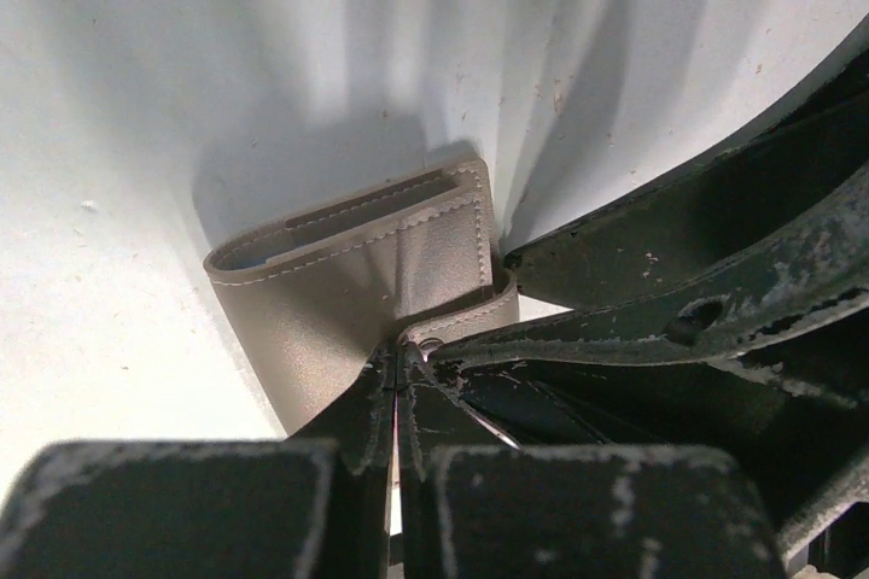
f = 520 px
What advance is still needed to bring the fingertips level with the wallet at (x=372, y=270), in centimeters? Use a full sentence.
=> The along-axis distance from the fingertips to the wallet at (x=372, y=270) works out to 1.2 cm.
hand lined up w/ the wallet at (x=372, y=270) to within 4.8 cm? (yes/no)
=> yes
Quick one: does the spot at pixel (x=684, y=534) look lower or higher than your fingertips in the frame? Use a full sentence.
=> The spot at pixel (x=684, y=534) is lower in the frame.
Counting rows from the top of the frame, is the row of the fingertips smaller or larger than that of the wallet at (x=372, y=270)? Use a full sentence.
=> The row number is larger for the fingertips.
